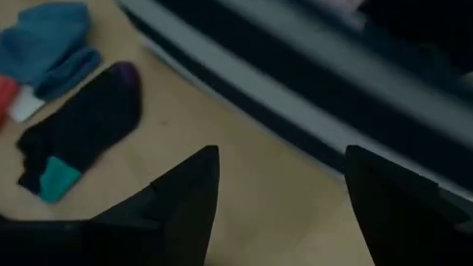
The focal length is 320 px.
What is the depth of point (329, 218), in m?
0.35
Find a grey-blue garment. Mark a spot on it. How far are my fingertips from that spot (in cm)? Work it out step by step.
Where the fingertips would meet: pixel (283, 156), depth ~ 10.9 cm
Grey-blue garment: pixel (42, 54), depth ~ 36.2 cm
Ahead = object depth - fingertip depth = 36.2 - 10.9 = 25.3 cm
Right of the fingertips ~ -25.4 cm
Down from the fingertips ~ -7.5 cm
Distance = sqrt(ahead**2 + right**2 + down**2) = sqrt(25.3**2 + (-25.4)**2 + (-7.5)**2) = 36.6 cm
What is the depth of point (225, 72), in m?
0.29
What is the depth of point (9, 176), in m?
0.33
